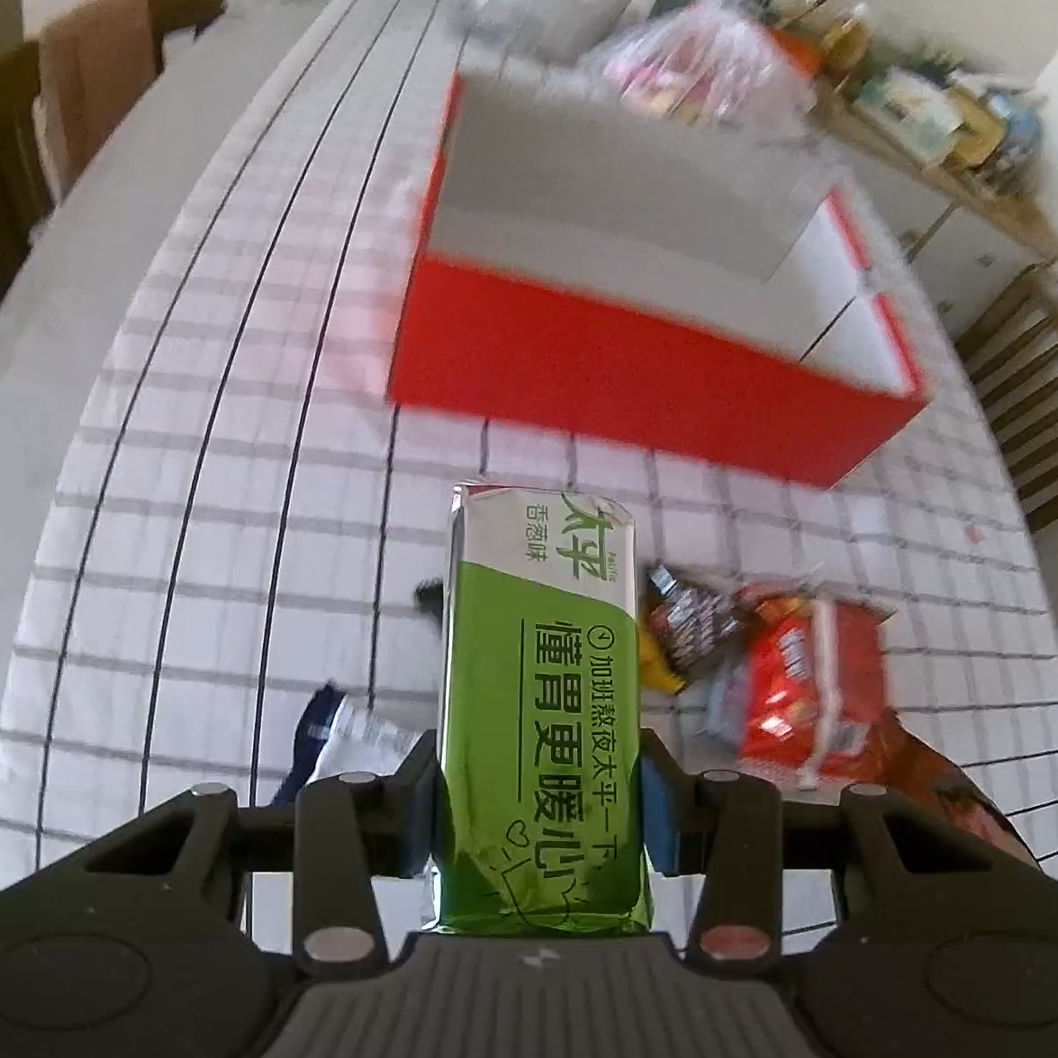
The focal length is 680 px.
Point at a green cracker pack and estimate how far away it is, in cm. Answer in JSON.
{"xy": [538, 693], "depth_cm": 12.3}
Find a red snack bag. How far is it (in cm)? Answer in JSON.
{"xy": [818, 669], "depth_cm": 28.4}
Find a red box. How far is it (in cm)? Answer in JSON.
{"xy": [618, 275], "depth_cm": 42.8}
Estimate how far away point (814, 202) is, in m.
0.40
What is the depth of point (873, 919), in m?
0.06
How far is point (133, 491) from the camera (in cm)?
27.4
